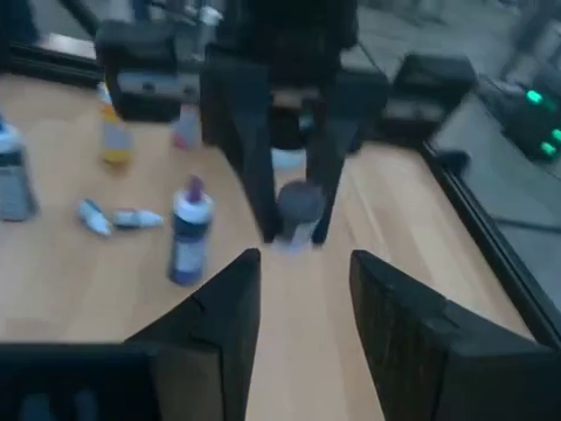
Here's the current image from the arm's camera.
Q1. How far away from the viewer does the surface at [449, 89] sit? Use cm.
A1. 19.4 centimetres

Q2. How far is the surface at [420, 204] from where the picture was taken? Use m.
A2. 0.593 metres

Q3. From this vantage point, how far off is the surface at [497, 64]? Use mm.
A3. 3792 millimetres

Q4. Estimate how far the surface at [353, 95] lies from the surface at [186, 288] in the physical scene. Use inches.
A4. 10.1 inches

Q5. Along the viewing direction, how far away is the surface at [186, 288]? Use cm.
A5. 36.7 centimetres

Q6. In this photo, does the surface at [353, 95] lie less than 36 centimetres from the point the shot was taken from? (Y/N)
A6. Y

